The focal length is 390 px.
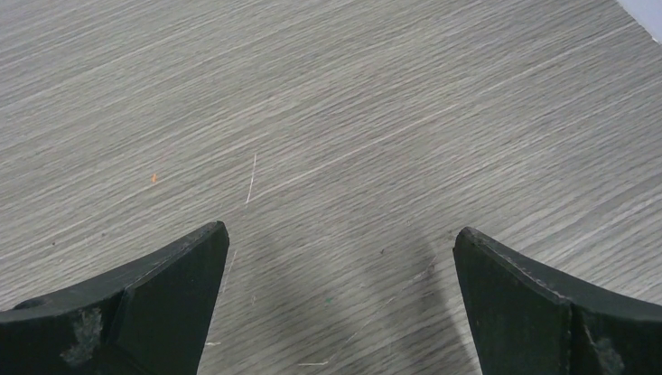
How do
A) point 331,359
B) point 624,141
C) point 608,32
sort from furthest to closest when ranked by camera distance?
point 608,32, point 624,141, point 331,359

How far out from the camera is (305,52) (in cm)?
23.6

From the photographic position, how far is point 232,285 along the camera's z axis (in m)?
0.186

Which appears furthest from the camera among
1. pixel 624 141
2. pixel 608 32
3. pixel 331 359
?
pixel 608 32

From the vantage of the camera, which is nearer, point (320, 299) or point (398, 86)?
point (320, 299)

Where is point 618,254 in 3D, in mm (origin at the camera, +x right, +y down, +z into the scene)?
(131, 31, 171)

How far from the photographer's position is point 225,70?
237 millimetres

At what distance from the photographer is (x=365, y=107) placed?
8.54 inches

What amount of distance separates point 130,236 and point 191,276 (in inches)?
3.99

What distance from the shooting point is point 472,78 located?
21.7 cm

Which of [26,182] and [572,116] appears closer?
[572,116]

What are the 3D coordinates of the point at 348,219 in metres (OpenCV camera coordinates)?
(0.009, 0.016, 0.193)

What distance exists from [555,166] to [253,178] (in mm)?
155

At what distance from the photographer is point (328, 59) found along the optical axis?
0.762 feet

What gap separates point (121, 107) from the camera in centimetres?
23.4

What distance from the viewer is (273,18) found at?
0.250 metres

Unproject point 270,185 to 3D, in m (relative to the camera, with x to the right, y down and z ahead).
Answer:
(-0.031, -0.001, 0.204)

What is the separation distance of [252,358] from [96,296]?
4.12 inches

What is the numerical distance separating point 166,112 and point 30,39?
123 millimetres

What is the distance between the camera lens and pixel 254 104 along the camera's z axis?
0.225 meters

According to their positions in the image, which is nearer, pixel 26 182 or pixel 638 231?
pixel 638 231

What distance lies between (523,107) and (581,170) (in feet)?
0.145
